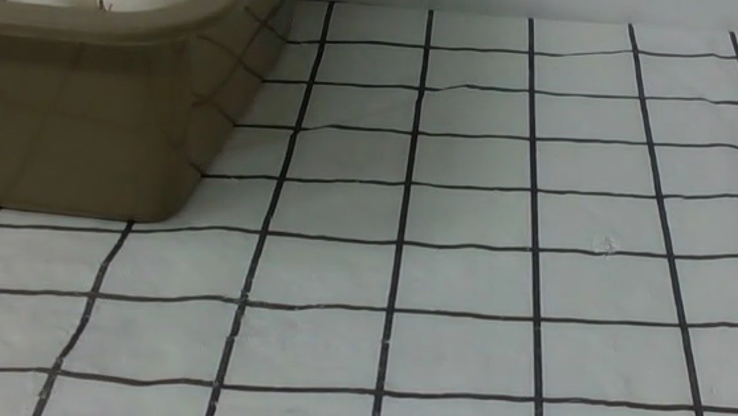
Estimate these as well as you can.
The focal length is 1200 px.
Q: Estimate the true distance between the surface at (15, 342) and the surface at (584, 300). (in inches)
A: around 7.1 inches
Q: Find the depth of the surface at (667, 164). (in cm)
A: around 46.7 centimetres
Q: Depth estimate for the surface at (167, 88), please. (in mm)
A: around 395 millimetres
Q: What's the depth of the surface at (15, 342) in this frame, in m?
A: around 0.377 metres
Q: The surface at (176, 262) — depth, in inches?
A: around 16.2 inches
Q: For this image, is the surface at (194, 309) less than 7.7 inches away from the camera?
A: no
